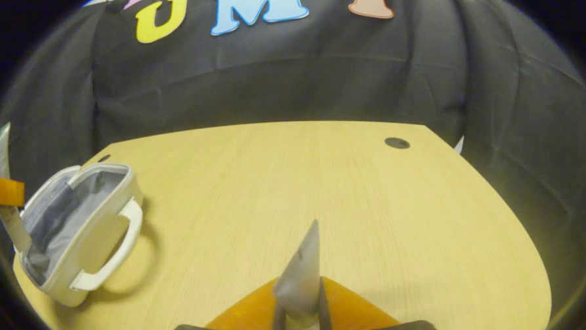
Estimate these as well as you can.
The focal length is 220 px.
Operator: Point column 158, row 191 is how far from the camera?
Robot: Around 31.2 centimeters
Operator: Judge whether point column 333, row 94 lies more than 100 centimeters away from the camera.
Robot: No
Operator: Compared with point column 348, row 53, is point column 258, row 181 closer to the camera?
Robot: Yes
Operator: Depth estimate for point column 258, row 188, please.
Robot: Around 29.5 centimeters
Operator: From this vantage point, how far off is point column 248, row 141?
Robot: Around 45.1 centimeters
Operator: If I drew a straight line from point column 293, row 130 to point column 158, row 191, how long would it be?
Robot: Around 32.3 centimeters
